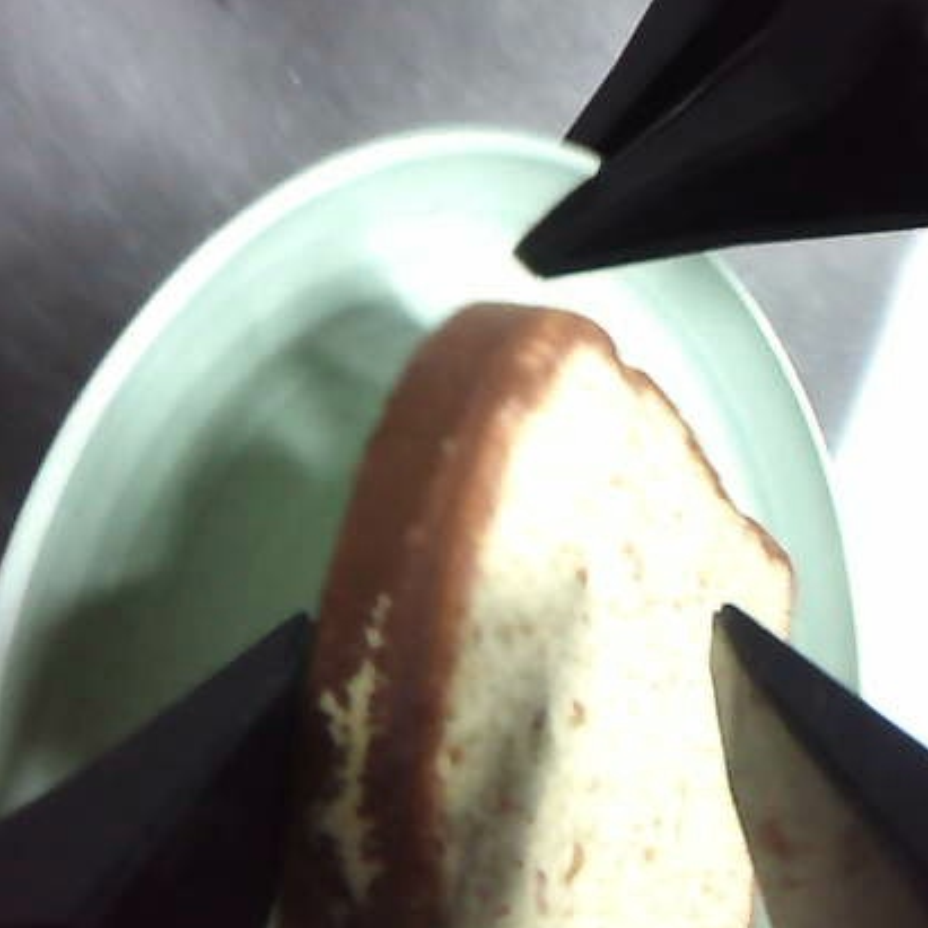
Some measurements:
[request] What about the bread seen at [509, 762], within 2 inches of the jaw tips?
[reply] yes
[request] What about the plate seen at [177, 524], within 4.3 inches of the jaw tips?
[reply] yes
